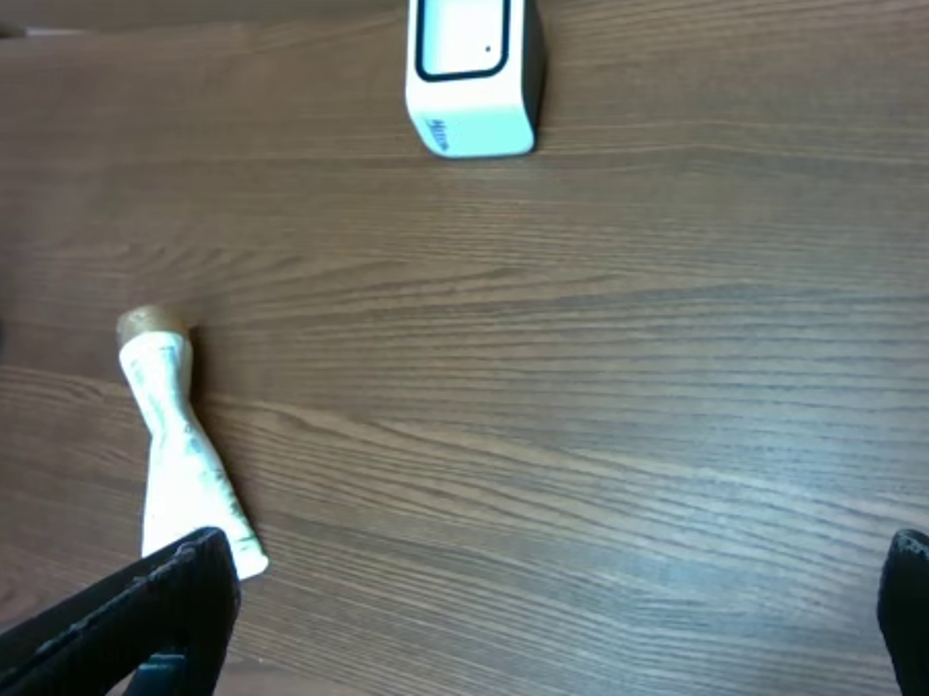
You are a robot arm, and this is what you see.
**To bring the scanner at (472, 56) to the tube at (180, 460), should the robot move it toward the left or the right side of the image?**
left

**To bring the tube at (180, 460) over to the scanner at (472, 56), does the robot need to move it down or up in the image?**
up

